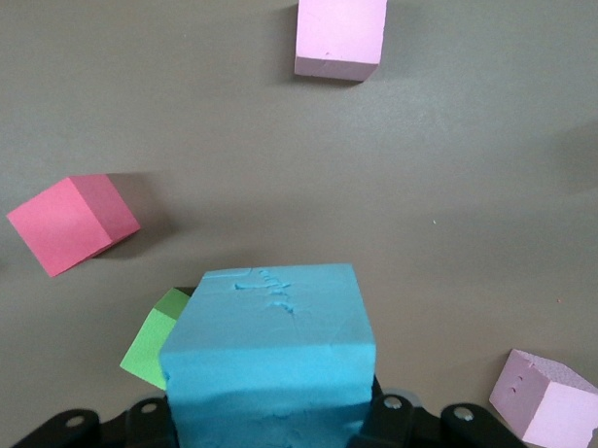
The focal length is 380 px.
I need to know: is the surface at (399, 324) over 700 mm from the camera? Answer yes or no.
no
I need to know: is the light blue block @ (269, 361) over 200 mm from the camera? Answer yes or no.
no
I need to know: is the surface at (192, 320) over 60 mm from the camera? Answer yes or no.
yes
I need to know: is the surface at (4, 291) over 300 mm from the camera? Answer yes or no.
yes
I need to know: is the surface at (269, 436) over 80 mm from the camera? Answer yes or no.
yes
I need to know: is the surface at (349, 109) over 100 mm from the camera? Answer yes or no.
yes
